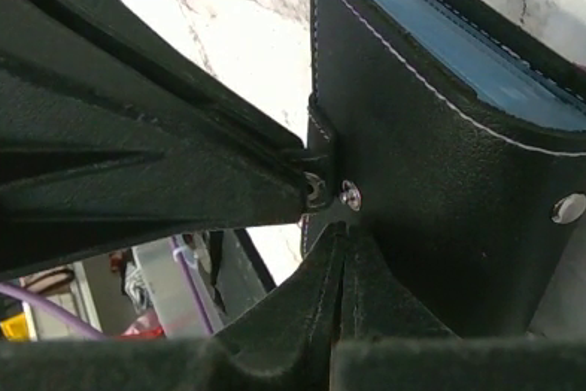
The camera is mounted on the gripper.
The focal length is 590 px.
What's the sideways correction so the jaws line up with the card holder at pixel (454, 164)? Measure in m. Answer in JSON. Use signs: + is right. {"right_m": 0.020}
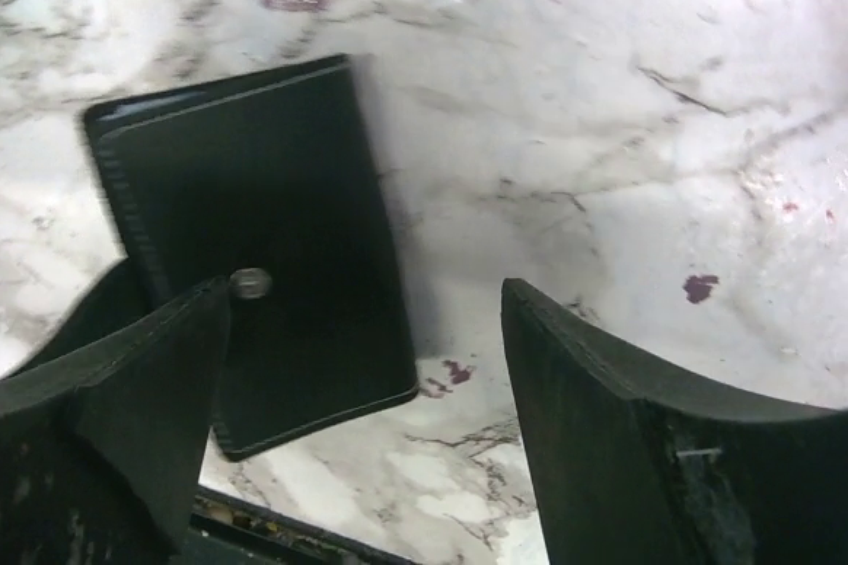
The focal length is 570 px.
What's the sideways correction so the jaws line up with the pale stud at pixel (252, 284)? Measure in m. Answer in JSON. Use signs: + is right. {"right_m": -0.031}
